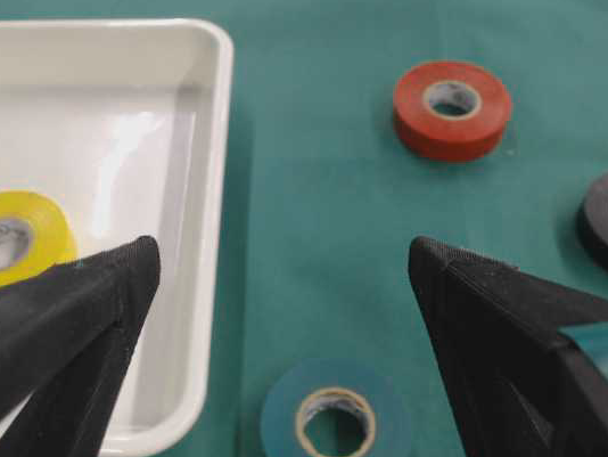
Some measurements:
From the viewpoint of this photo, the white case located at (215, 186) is 0.405 m away.
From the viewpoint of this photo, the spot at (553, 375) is 0.093 m away.
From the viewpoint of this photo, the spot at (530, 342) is 0.101 m away.
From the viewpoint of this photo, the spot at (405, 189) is 0.458 m away.
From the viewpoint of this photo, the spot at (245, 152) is 0.476 m away.
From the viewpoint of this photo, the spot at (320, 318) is 0.402 m away.
